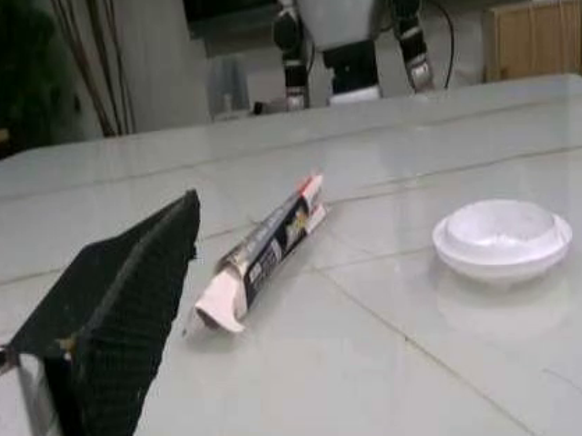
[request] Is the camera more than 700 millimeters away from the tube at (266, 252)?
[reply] nope
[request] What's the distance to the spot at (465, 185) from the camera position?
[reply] 45.1 centimeters
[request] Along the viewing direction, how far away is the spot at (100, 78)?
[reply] 276.2 centimeters
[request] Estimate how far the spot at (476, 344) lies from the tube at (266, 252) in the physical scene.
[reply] 16.9 centimeters
